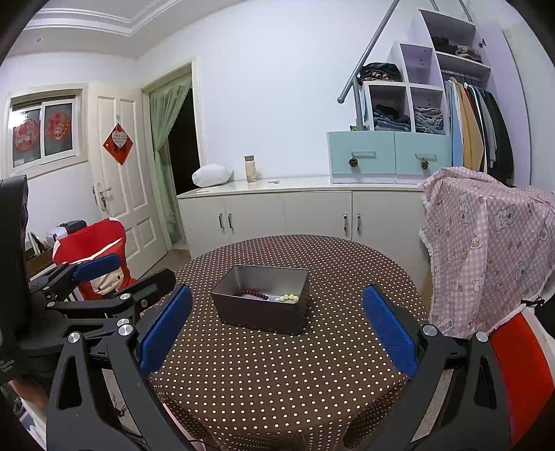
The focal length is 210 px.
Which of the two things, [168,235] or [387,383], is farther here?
[168,235]

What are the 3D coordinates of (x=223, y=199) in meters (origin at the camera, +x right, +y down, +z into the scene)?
(-0.325, -0.166, 1.278)

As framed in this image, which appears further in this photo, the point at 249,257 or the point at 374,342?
the point at 249,257

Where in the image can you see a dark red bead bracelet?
(253, 294)

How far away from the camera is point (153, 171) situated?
2103 millimetres

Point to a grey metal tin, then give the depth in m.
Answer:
[261,313], 0.296 m

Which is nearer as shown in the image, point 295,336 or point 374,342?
point 374,342

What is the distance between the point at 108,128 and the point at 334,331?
7.261 ft

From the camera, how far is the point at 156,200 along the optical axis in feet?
7.172

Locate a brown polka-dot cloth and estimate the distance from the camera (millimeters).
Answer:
(278, 374), 230 millimeters

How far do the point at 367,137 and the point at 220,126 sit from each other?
118.9 cm

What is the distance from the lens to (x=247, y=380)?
8.81 inches

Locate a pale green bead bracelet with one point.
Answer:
(288, 297)

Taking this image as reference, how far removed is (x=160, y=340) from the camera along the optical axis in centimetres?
7.1

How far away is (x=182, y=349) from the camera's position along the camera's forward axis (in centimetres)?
27.2

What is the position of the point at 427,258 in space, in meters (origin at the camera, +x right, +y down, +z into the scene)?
(0.865, 0.186, 1.000)

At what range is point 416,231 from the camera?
3.207ft

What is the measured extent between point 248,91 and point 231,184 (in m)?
0.759

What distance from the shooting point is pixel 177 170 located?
2.297 m

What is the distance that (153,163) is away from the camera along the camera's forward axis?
82.72 inches

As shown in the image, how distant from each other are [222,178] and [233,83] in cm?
81.6
